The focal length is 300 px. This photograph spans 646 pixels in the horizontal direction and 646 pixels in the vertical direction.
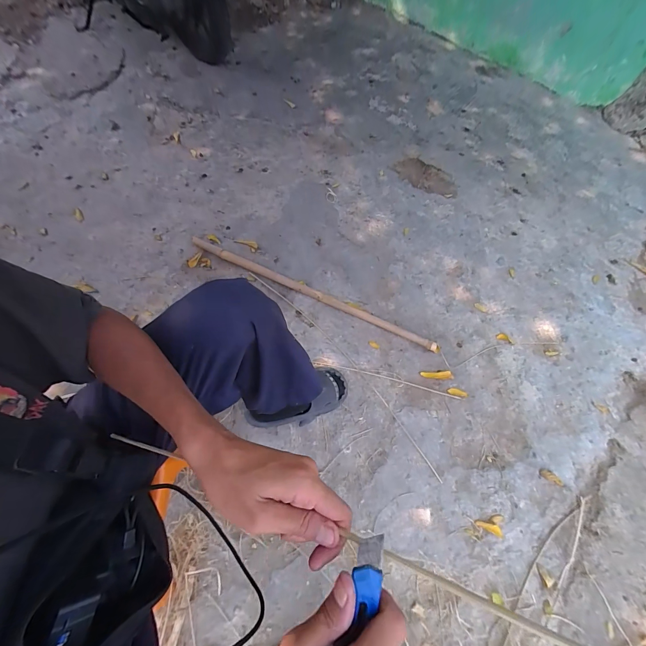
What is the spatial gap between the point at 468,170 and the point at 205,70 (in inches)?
72.66

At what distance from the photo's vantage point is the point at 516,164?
1.390 meters

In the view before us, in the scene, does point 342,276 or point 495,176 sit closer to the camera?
point 342,276

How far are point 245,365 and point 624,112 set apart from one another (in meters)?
2.304

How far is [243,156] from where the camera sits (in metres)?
1.414

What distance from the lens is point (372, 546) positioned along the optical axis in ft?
0.705

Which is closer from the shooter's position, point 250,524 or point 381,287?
point 250,524

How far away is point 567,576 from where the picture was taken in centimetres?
74.5

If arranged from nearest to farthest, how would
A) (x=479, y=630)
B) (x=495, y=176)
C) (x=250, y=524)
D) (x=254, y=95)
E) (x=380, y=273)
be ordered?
(x=250, y=524)
(x=479, y=630)
(x=380, y=273)
(x=495, y=176)
(x=254, y=95)

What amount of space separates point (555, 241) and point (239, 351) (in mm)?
1371

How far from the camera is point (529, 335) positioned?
102.6 cm

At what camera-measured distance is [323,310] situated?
1020mm

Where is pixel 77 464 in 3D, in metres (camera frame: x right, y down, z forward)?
(-0.244, 0.141, 0.301)

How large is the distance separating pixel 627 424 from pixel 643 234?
86.5 cm

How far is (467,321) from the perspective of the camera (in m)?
1.040

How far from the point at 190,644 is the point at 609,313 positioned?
1566mm

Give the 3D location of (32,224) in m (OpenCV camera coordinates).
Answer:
(-1.209, -0.410, 1.261)

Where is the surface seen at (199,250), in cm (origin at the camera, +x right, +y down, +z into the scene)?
(-46.2, -27.0, 113.7)

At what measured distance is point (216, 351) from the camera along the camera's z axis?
15.20 inches

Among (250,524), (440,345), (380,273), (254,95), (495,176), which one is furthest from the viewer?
(254,95)

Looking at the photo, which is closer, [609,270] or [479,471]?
[479,471]

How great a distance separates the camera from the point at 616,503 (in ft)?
2.677

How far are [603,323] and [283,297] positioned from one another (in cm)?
112.5
